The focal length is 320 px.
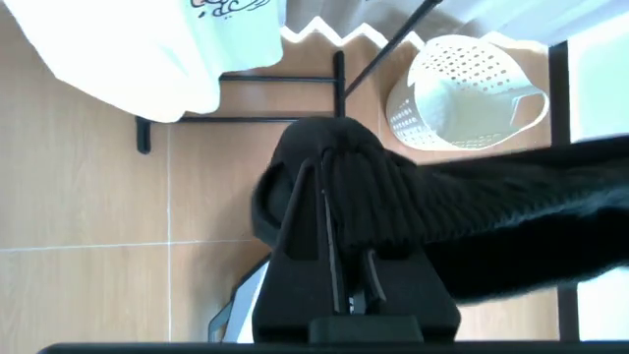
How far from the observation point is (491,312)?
1368 millimetres

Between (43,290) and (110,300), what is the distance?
0.225 m

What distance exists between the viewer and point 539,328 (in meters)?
1.402

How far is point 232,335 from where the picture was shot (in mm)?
965

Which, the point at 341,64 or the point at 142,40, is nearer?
the point at 142,40

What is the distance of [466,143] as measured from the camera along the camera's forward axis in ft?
3.949

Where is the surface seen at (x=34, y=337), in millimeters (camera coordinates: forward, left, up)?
(1118, 967, -568)

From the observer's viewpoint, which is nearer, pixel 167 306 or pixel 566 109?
pixel 167 306

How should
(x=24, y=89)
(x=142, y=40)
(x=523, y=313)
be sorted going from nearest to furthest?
(x=142, y=40) < (x=24, y=89) < (x=523, y=313)

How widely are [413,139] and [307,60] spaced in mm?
523

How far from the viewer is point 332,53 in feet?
4.292

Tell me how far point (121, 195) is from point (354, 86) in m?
0.923

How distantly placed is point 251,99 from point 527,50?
4.204ft

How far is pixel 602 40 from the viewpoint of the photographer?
49.21 inches

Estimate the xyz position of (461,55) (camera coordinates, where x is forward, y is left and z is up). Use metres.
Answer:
(1.161, -0.551, 0.441)

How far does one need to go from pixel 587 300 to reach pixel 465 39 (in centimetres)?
120.9

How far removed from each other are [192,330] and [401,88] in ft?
3.819

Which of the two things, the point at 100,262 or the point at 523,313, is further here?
the point at 523,313

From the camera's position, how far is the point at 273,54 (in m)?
0.877

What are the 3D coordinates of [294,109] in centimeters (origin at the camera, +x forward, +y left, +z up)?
(127.4, 6.4, 26.5)

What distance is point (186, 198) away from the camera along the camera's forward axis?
1.206m

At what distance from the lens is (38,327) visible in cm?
112.0

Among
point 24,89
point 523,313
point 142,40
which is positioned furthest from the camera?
point 523,313
